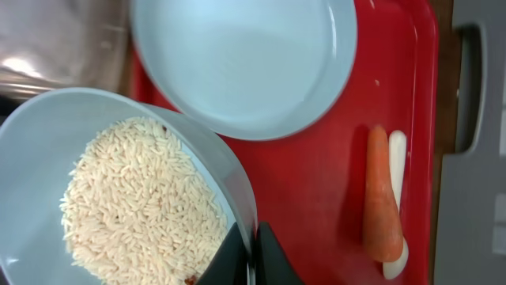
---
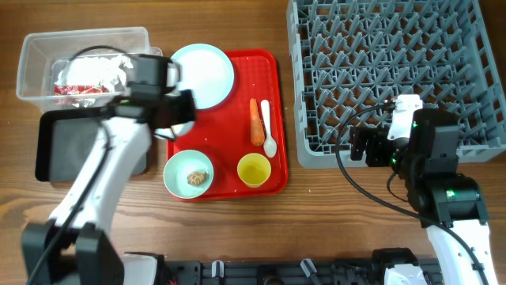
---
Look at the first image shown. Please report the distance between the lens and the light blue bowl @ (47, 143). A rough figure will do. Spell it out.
Eleven centimetres.
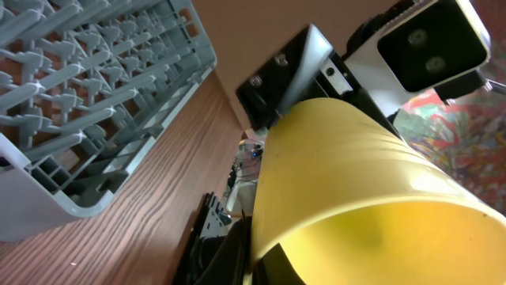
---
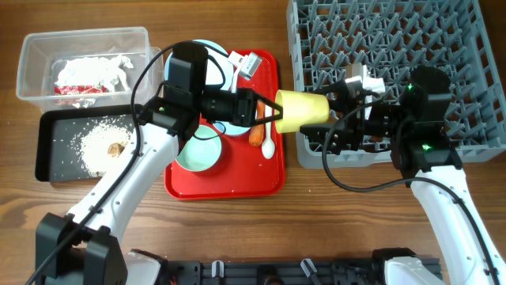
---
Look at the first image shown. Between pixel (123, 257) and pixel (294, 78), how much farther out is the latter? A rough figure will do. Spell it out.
Twelve centimetres.
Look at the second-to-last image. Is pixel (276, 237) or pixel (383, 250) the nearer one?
Pixel (276, 237).
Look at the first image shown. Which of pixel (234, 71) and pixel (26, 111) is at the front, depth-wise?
Pixel (26, 111).
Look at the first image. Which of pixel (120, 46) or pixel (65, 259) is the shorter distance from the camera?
Pixel (65, 259).
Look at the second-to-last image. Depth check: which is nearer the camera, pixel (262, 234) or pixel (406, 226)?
Pixel (262, 234).
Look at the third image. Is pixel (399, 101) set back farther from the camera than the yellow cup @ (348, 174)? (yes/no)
Yes.
